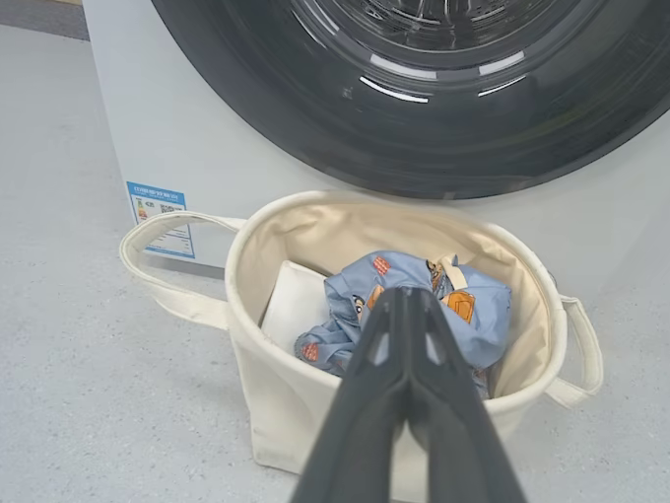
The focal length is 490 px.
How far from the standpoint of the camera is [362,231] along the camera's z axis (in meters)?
0.56

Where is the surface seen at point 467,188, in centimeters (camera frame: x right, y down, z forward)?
(13.0, -6.1, 46.7)

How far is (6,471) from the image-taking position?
527mm

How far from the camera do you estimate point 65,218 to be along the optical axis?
2.618ft

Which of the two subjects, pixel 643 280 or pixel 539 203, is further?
pixel 643 280

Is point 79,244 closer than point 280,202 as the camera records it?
No

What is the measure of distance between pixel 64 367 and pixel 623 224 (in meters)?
0.66

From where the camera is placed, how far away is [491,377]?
47.1cm

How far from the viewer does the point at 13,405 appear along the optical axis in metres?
0.58

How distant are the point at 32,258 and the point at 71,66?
58.3cm

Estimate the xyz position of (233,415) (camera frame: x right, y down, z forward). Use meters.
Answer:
(-0.110, 0.182, 0.569)

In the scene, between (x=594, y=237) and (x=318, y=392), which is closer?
(x=318, y=392)

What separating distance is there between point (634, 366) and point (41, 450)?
0.73 m

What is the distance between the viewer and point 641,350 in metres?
0.66

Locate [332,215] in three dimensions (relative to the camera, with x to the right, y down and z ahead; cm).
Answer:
(-0.1, -3.9, 54.7)

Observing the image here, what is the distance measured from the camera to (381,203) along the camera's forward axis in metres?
0.54

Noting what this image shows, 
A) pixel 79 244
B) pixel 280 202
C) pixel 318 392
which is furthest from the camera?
pixel 79 244

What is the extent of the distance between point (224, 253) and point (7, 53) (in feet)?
2.79

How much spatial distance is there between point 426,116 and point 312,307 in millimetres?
231

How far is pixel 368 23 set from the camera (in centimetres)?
44.9

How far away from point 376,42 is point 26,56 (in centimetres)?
100.9

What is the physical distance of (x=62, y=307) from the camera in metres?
0.68

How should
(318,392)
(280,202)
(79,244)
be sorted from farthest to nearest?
(79,244)
(280,202)
(318,392)
